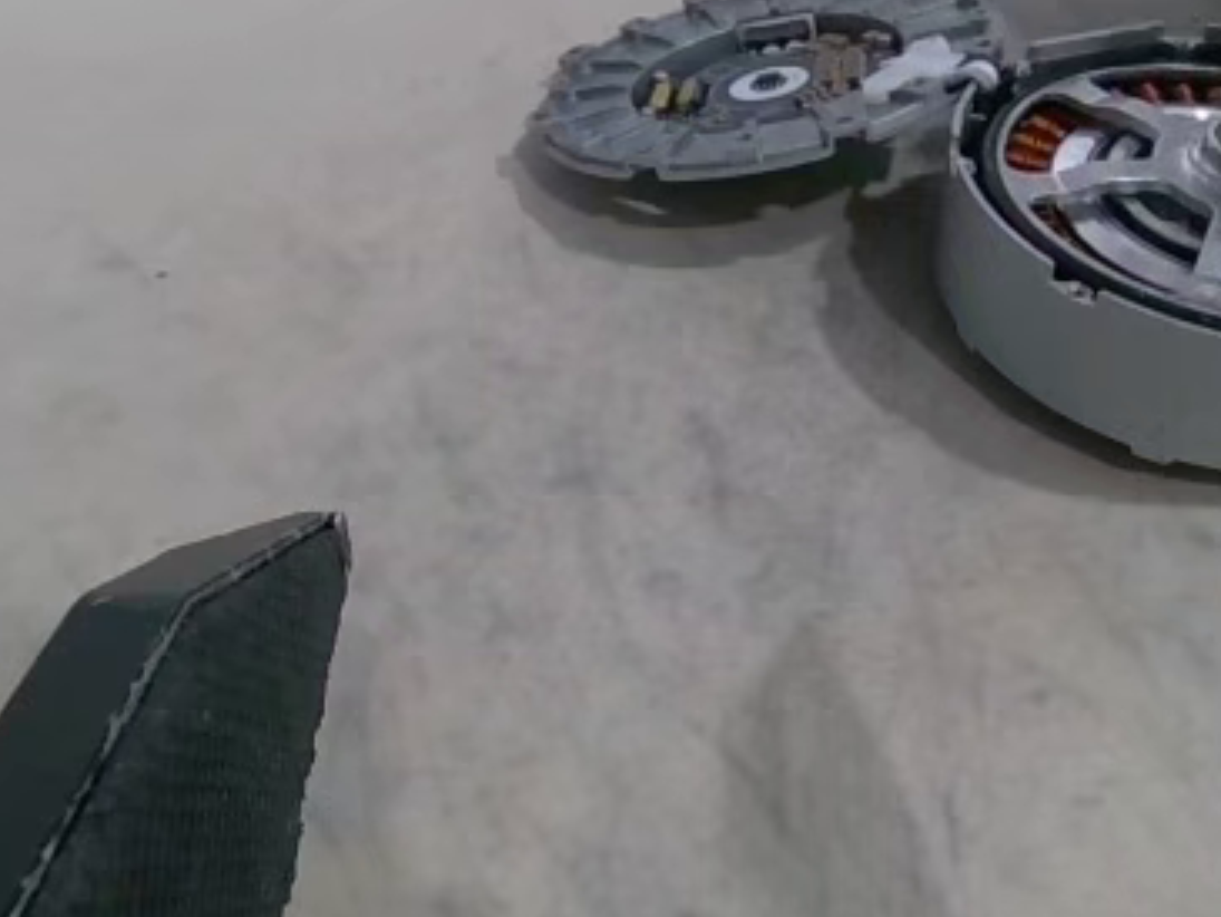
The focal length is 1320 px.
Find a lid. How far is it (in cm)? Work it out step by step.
Position in the image: (727, 88)
Edges: (535, 114), (998, 40)
Span in pixels = √((998 - 535)² + (114 - 40)²) = 469 px
Real span ≈ 9.3 cm
Depth = focal length × real span / span in pixels = 1320 × 9.3 / 469 = 26.2 cm
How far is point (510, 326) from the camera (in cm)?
23.5
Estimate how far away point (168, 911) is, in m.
0.069
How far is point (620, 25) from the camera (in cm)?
31.2
